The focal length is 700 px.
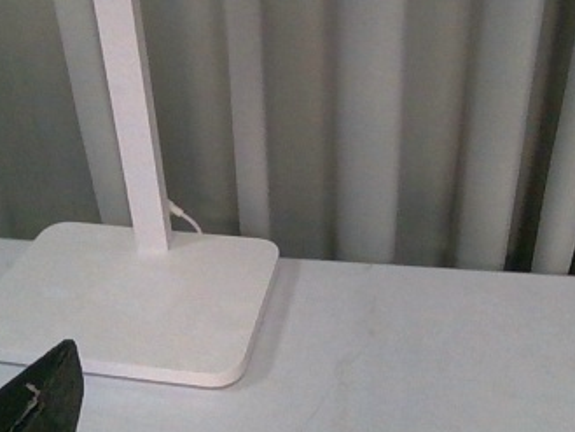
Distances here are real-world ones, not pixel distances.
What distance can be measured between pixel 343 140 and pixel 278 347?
7.07 inches

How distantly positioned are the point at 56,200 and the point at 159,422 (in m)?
0.315

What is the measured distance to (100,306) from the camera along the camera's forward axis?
49.4 cm

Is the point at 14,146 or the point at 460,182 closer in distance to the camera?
the point at 460,182

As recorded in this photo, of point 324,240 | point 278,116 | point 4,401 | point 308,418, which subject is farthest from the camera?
point 324,240

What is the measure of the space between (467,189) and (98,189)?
12.63 inches

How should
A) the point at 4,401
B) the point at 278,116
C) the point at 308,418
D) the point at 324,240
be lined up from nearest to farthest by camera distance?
the point at 4,401
the point at 308,418
the point at 278,116
the point at 324,240

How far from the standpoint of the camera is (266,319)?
505 millimetres

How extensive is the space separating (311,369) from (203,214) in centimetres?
22.7

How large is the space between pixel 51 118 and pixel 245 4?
22.0 cm

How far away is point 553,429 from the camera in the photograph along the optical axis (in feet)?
1.356

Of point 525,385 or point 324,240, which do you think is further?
point 324,240

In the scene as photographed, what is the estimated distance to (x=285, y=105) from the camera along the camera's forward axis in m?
0.566

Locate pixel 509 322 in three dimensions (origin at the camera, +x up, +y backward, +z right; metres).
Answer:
(-0.077, -0.499, 0.159)

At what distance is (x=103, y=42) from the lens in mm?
455

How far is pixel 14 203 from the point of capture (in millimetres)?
676

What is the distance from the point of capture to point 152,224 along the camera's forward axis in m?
0.534

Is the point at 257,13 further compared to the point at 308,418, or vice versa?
the point at 257,13

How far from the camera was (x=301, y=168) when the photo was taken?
0.595 meters

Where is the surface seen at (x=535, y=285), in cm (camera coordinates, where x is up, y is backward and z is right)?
(-5.4, -53.7, 19.2)

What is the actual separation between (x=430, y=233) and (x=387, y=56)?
0.173m

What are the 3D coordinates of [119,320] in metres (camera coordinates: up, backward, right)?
(-0.072, -0.480, -0.115)

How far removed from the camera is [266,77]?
0.555 metres
